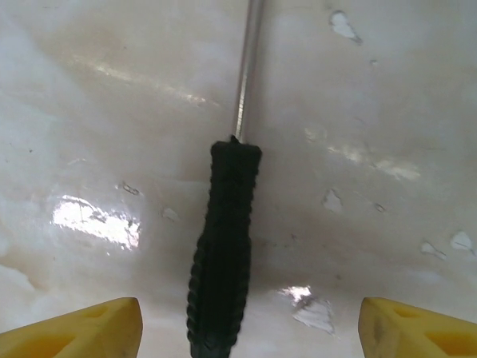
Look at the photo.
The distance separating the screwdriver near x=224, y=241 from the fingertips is 0.02 meters.
